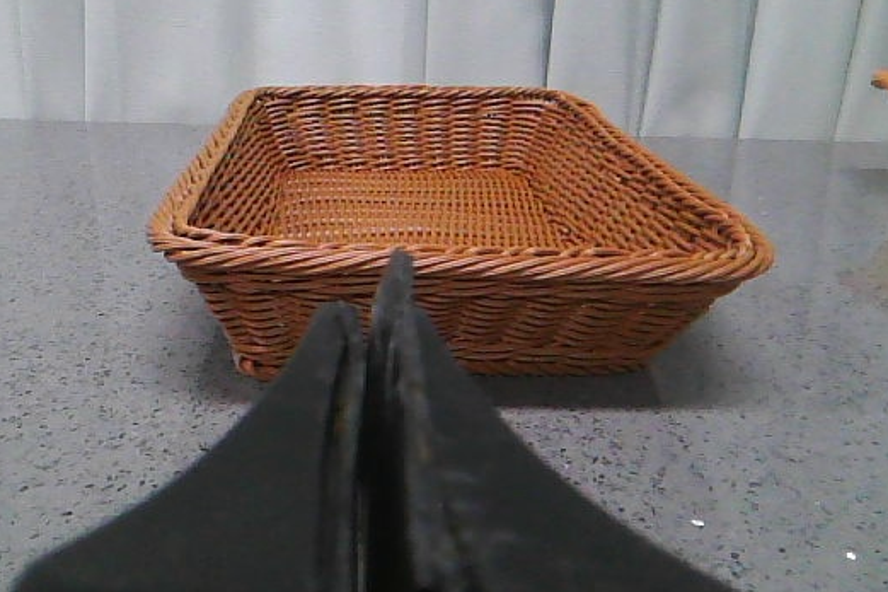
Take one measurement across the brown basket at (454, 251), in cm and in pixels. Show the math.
Actual size ~ 23.9 cm
Edge pixels: (149, 235), (752, 225)
Apparent size = sqrt((752 - 149)**2 + (235 - 225)**2) = 603 px
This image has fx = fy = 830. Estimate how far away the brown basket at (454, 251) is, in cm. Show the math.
Depth = focal length * actual size / apparent size = 830 * 23.9 / 603 = 32.9 cm
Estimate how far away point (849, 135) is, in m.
0.813
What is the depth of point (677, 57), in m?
0.790
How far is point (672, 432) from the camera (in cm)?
31.5
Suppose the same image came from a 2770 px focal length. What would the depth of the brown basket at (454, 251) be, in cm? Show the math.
Depth = focal length * actual size / apparent size = 2770 * 23.9 / 603 = 109.8 cm
